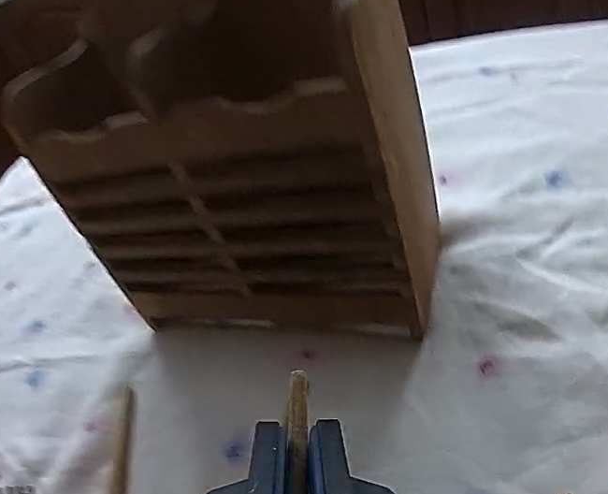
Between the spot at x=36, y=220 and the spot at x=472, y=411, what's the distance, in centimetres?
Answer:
35.4cm
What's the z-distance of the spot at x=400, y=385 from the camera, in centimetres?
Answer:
21.6cm
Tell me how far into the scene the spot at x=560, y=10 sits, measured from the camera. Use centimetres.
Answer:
106.2cm
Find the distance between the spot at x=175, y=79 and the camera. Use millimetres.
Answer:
189mm
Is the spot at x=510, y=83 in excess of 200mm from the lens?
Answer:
yes
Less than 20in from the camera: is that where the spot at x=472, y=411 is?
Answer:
yes
